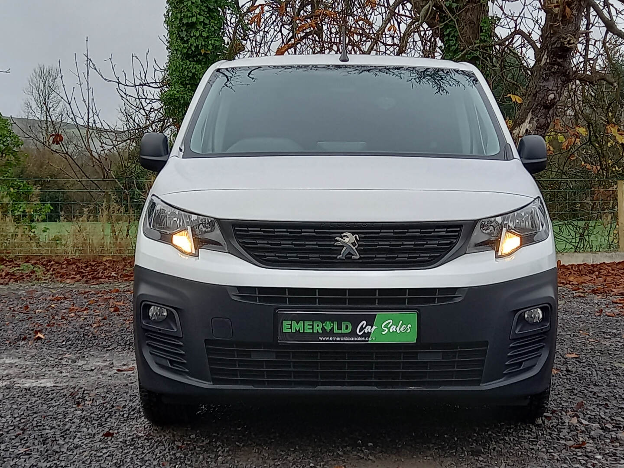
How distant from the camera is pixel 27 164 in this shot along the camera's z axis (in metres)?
15.9

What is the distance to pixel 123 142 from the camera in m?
13.7

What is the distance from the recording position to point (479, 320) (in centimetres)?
283

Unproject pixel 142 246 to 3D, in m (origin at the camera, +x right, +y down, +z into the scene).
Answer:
(-0.71, 0.05, 3.09)

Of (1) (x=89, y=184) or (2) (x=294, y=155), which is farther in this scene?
(1) (x=89, y=184)

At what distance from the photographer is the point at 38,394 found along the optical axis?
4297 mm

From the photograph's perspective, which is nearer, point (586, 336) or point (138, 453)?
point (138, 453)

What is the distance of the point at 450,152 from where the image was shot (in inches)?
145

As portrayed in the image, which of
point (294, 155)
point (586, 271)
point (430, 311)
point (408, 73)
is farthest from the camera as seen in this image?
point (586, 271)

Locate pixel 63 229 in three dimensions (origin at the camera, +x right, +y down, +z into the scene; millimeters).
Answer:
(-3904, -64, 11608)

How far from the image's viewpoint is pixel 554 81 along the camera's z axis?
11.2 metres

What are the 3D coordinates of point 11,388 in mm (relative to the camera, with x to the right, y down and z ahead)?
(-1804, 931, 4452)

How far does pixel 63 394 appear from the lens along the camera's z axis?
4.28m

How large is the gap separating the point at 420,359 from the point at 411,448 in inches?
23.4

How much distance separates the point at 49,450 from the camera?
327 centimetres

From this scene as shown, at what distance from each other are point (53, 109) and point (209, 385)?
1433 cm

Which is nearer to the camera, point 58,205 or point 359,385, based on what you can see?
point 359,385

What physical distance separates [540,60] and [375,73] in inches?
306

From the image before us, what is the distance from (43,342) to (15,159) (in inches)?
351

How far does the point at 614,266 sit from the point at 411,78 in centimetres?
828

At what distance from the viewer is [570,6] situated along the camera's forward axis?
35.0ft

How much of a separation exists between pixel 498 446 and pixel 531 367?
480 mm

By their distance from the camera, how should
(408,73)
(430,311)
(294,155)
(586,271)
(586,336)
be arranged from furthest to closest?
(586,271)
(586,336)
(408,73)
(294,155)
(430,311)
